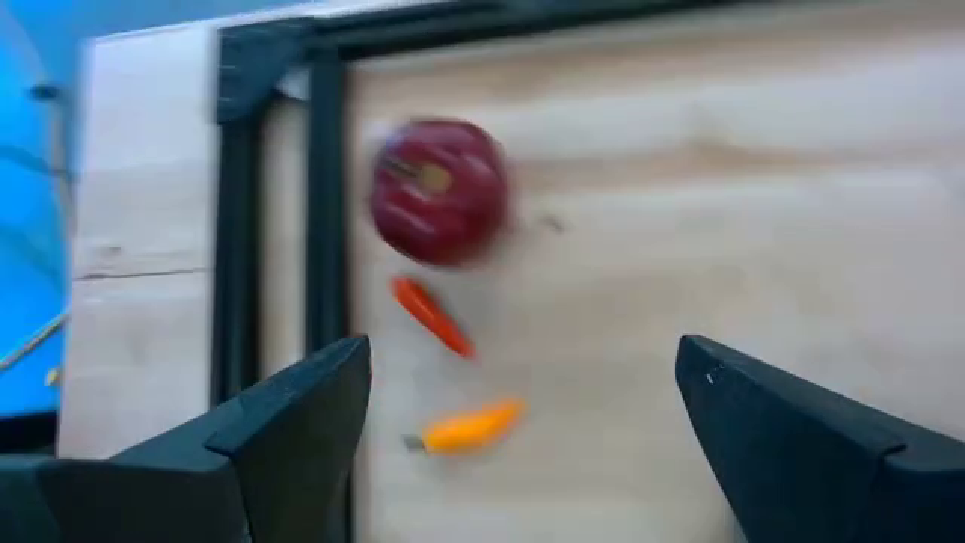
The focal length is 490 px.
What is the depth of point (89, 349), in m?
0.296
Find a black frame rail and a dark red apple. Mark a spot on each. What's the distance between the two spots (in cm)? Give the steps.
Black frame rail: pixel (266, 47), depth ≈ 28.1 cm
Dark red apple: pixel (441, 190), depth ≈ 20.2 cm
Gap in the image plane ≈ 14.6 cm
Depth gap = 28.1 − 20.2 = 7.9 cm
Distance = √(gap in the image plane² + depth gap²) = √(14.6² + 7.9²) = 16.6 cm
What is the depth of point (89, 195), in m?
0.312
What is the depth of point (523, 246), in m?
0.270
